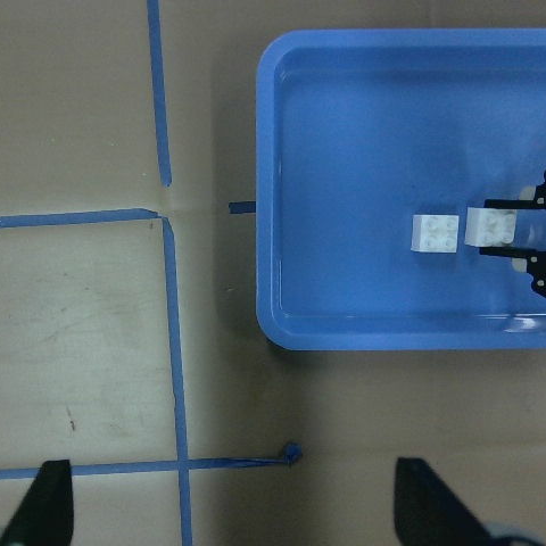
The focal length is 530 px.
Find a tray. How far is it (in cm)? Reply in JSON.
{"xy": [341, 171], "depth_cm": 46.5}
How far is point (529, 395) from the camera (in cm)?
48.7
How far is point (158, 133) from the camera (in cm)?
46.5
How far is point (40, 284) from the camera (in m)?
0.482
